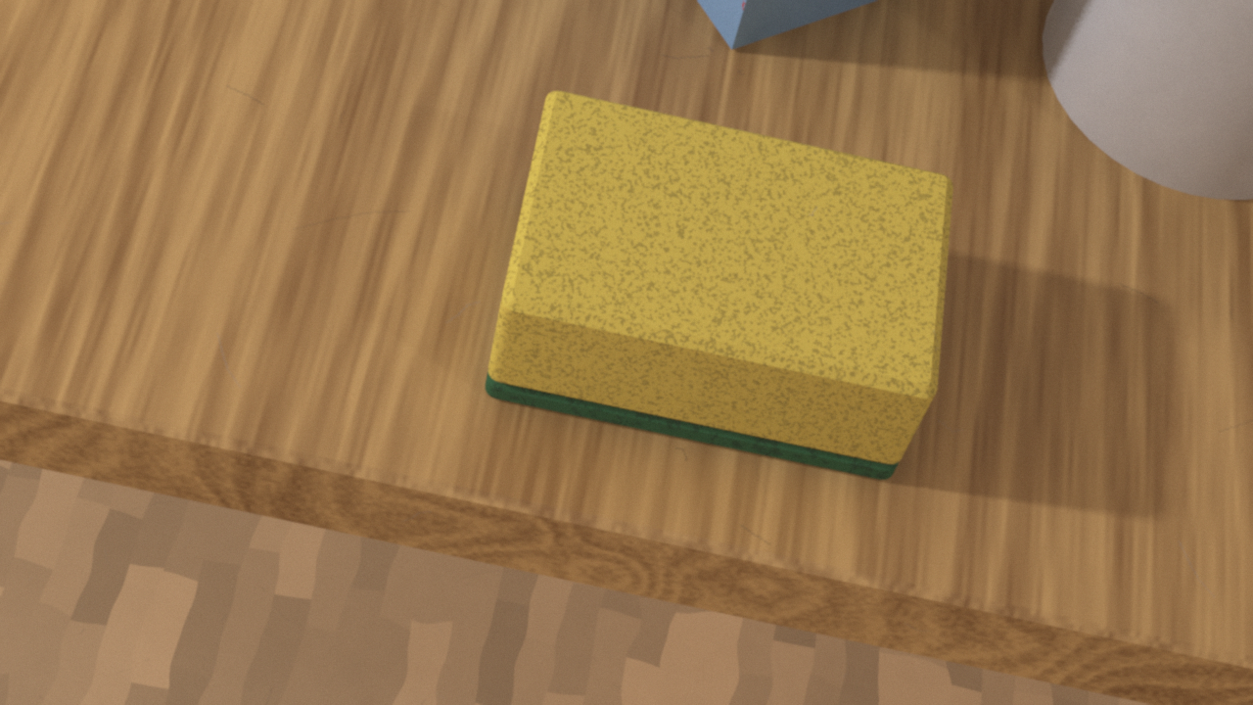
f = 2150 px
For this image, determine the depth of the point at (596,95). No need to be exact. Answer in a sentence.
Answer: The camera depth at the point at (596,95) is 52 cm.
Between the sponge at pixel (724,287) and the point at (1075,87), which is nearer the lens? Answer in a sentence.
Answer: Of the two, the point at (1075,87) and the sponge at pixel (724,287), the one nearest the camera is the sponge at pixel (724,287).
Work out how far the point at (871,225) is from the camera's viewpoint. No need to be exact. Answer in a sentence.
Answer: The point at (871,225) has a depth from the camera of 46 cm.
